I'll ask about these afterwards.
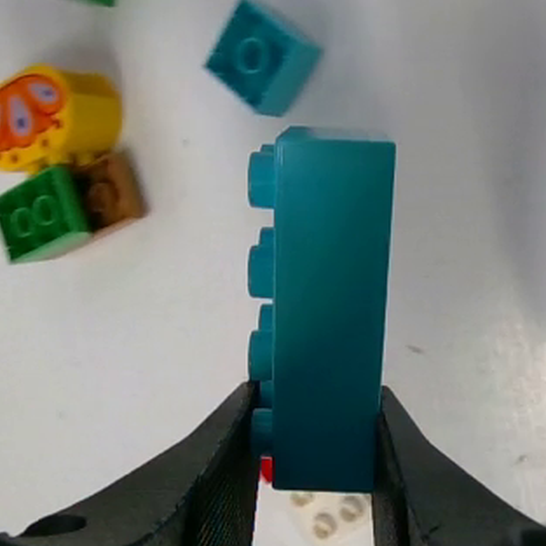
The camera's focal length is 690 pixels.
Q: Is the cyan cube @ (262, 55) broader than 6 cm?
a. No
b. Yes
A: a. No
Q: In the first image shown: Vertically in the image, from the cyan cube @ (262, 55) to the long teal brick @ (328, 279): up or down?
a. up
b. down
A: b. down
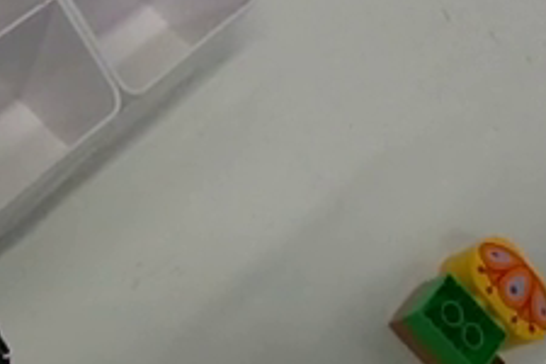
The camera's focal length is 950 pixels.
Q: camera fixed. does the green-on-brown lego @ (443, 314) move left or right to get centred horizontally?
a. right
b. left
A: b. left
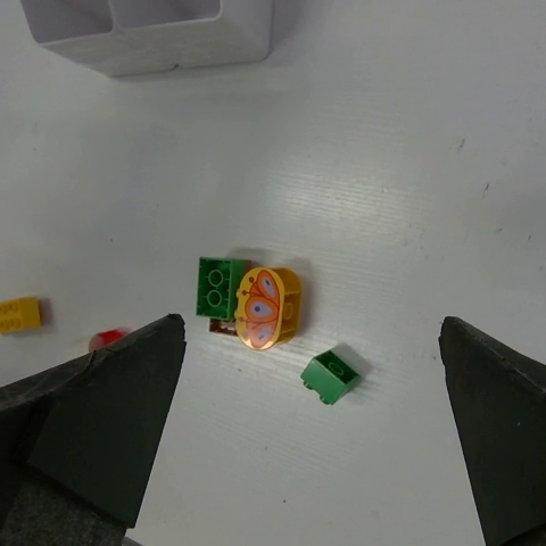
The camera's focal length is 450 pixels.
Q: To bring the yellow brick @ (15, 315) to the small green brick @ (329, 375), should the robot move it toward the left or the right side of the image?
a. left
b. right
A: b. right
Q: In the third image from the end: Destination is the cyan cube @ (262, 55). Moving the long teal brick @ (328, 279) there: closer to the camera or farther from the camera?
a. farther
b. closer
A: a. farther
